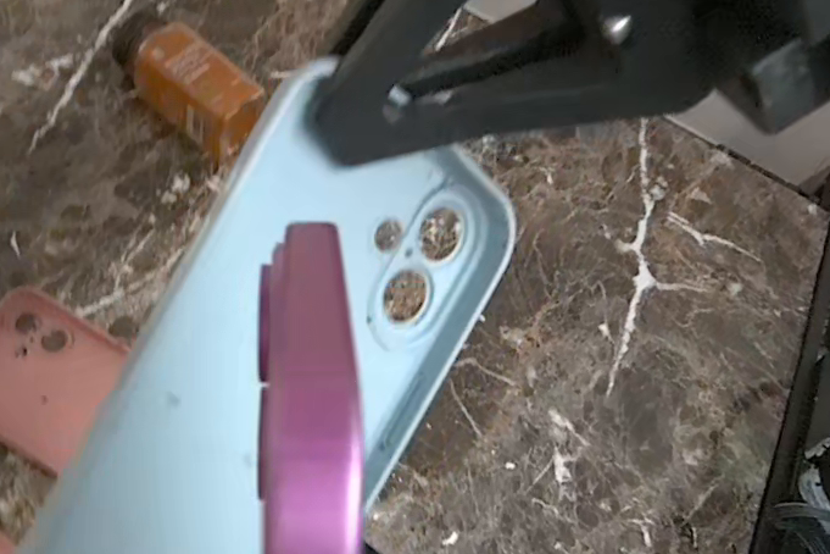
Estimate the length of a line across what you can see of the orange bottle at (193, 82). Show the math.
Physical size: about 5.8 cm
Edges: (159, 120), (221, 52)
Size in the image = sqrt((221 - 159)^2 + (120 - 52)^2) = 92 px
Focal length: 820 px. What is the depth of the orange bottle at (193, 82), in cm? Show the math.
Distance = focal length * physical size / size in the image = 820 * 5.8 / 92 = 51.7 cm
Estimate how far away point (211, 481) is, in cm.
19.1
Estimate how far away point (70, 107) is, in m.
0.552
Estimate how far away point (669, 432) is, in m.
0.489
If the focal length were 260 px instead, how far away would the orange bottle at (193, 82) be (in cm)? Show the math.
Distance = focal length * physical size / size in the image = 260 * 5.8 / 92 = 16.4 cm
